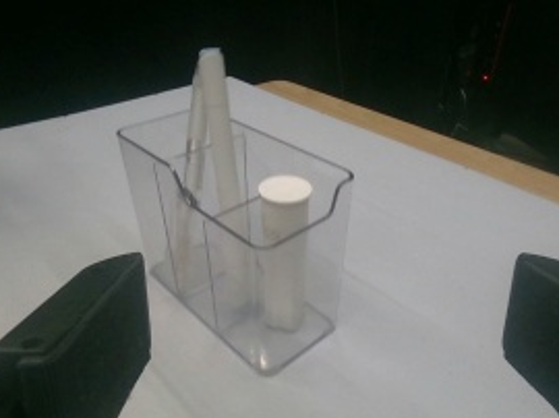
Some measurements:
**Question:** What is the true length of the white cylinder at pixel (284, 191), not its size in pixels?
A. 11.7 cm
B. 7.6 cm
C. 5.0 cm
**Answer:** B.

**Question:** Distance of the white cylinder at pixel (284, 191) relative to the organizer at pixel (245, 274)?
A. 4.6 cm
B. 19.3 cm
C. 39.6 cm
D. 9.4 cm
**Answer:** A.

